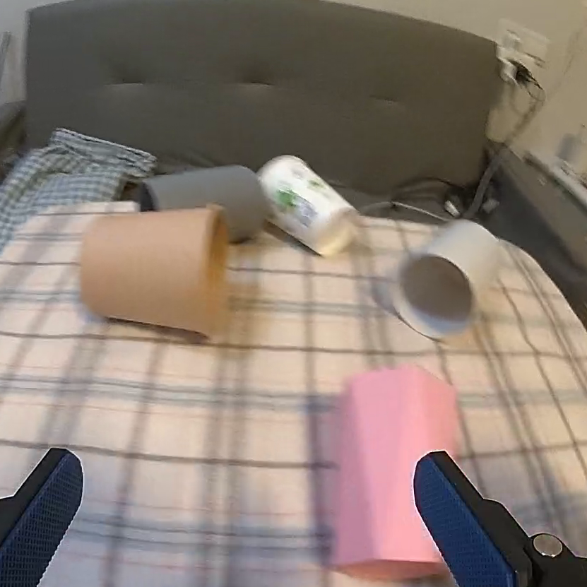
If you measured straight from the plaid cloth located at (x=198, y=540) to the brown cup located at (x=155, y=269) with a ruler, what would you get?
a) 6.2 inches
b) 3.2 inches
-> a
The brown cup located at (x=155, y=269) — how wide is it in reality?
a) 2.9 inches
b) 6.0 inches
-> a
